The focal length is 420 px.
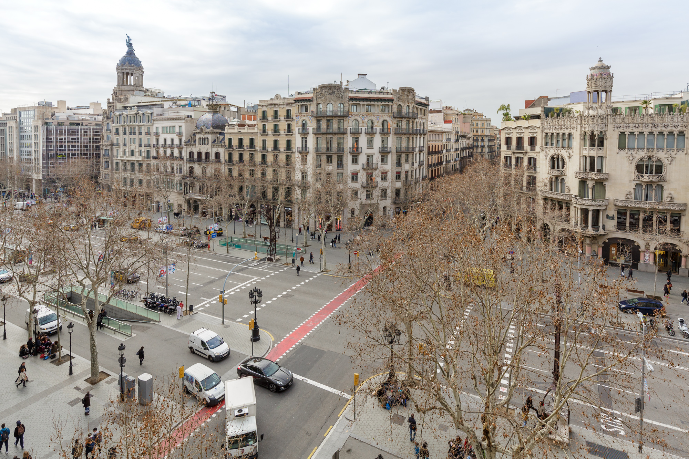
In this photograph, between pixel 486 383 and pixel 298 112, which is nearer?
pixel 486 383

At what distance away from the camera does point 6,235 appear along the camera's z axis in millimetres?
33719

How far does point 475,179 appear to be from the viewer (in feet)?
168

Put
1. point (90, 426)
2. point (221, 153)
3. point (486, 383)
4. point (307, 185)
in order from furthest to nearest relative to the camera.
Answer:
point (221, 153), point (307, 185), point (90, 426), point (486, 383)

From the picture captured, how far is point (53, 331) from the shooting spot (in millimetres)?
31344

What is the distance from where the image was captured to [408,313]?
57.2ft

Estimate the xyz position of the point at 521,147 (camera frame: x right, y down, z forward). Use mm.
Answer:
(25808, -11989, 61250)

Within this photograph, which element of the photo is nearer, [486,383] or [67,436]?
[486,383]

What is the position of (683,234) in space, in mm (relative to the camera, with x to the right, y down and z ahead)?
(34645, 493, 42969)

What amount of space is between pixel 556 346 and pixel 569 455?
4.59 metres

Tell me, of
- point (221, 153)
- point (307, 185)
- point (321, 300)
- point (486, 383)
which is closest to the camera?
point (486, 383)

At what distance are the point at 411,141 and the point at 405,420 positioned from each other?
54515mm

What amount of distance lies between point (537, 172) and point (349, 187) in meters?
26.3

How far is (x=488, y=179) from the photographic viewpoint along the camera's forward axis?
162 feet

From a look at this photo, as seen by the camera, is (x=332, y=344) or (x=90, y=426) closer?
(x=90, y=426)

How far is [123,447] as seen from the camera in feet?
56.7

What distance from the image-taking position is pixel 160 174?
71.6 metres

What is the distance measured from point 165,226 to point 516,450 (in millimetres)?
57201

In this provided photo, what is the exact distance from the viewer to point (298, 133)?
66625 mm

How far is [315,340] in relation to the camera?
29234 mm

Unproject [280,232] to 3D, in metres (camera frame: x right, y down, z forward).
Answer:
(-9.84, 0.48, 65.12)

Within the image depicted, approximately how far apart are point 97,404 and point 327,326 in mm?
15121

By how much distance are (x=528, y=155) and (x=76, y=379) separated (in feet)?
190
